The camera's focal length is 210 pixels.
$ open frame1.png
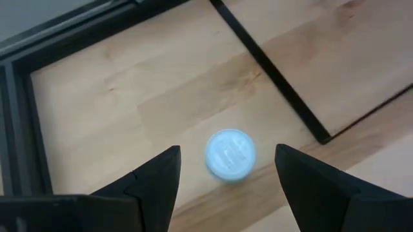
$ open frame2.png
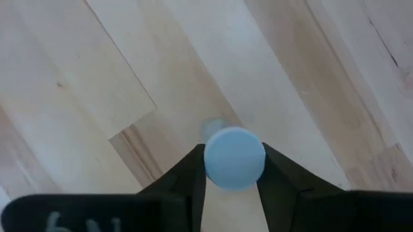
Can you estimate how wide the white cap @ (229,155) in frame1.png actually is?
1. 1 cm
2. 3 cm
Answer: 2. 3 cm
